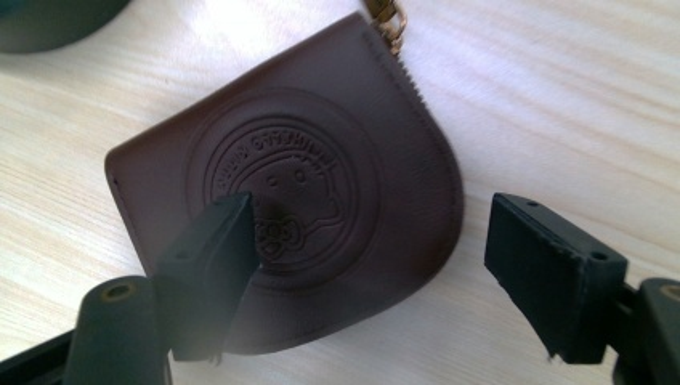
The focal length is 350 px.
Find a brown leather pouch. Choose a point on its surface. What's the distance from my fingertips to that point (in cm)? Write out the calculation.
Where the fingertips would meet: at (366, 219), depth ~ 11.2 cm
Brown leather pouch: at (315, 135), depth ~ 10.1 cm
Ahead = object depth - fingertip depth = 10.1 - 11.2 = -1.1 cm
Right of the fingertips ~ -1.6 cm
Down from the fingertips ~ -2.5 cm
Distance = sqrt(ahead**2 + right**2 + down**2) = sqrt((-1.1)**2 + (-1.6)**2 + (-2.5)**2) = 3.2 cm
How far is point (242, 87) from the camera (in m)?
0.102
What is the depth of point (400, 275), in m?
0.107
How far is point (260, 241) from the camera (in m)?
0.109
